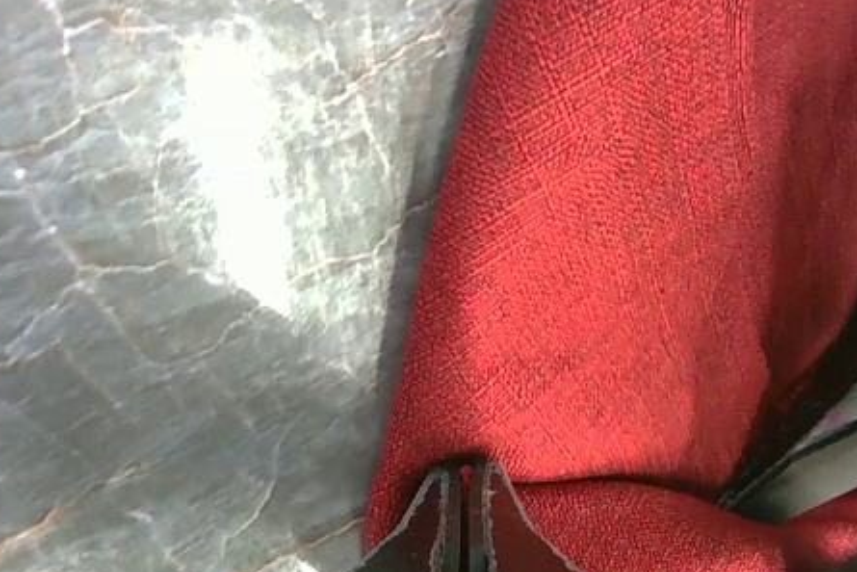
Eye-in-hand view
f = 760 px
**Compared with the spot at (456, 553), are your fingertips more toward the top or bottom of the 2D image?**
top

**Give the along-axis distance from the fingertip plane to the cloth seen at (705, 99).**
5.3 centimeters

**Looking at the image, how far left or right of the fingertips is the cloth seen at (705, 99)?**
right 4.6 centimeters

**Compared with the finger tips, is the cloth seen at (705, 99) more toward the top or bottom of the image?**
top

